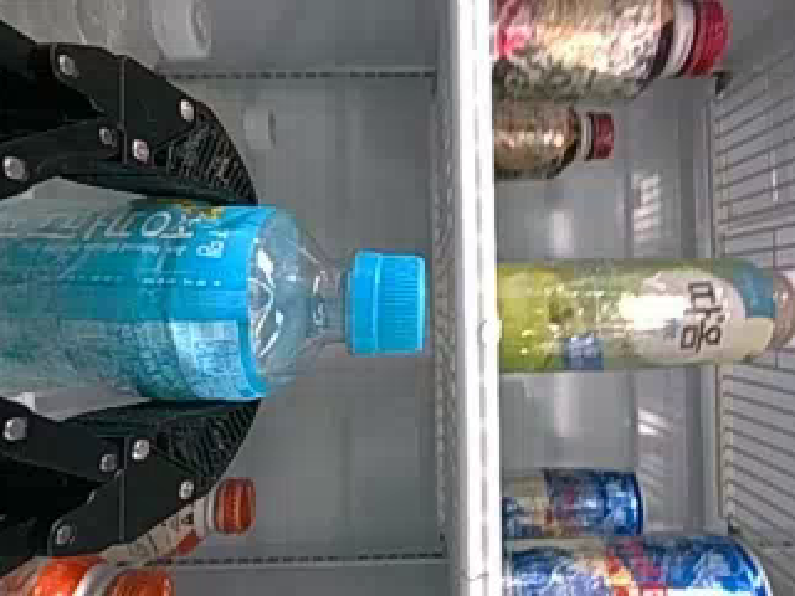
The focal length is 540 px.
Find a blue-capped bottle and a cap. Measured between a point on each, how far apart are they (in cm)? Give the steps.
Blue-capped bottle: pixel (132, 299), depth ≈ 14.3 cm
Cap: pixel (386, 304), depth ≈ 16.6 cm
Gap in the image plane ≈ 6.6 cm
Depth gap = 16.6 − 14.3 = 2.3 cm
Total distance = √(gap in the image plane² + depth gap²) = √(6.6² + 2.3²) = 7.0 cm
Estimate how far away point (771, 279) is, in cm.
26.4
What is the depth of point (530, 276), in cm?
25.8
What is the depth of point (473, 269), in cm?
19.9
